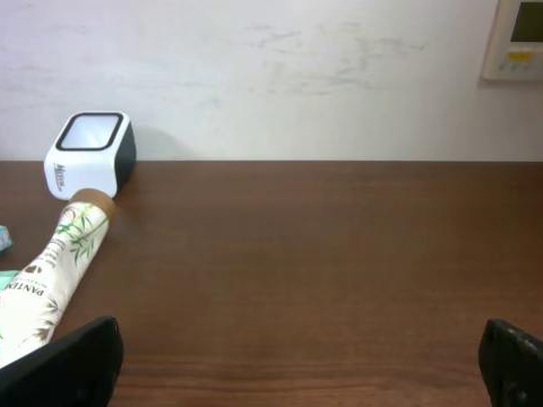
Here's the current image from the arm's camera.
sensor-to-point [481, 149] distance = 63 centimeters
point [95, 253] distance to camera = 41 centimeters
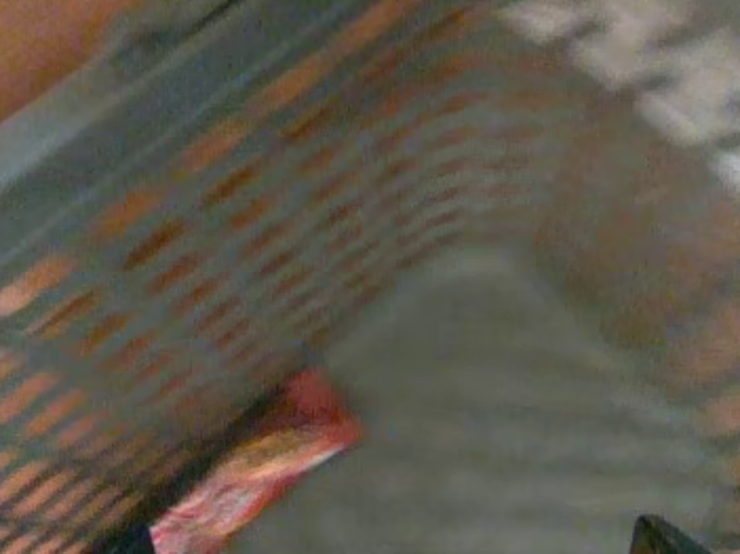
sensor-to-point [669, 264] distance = 31 centimeters
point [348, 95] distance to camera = 26 centimeters
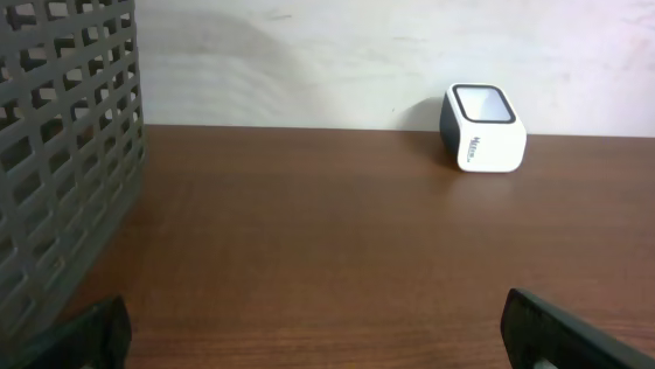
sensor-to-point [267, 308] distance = 31 centimeters
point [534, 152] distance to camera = 60 centimeters
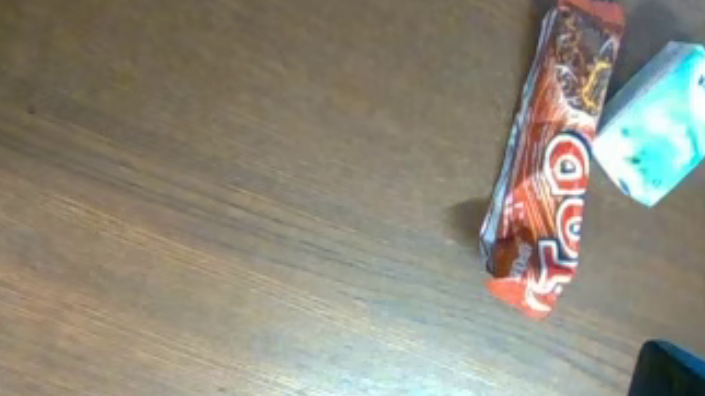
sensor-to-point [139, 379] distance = 38 centimeters
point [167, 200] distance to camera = 36 centimeters
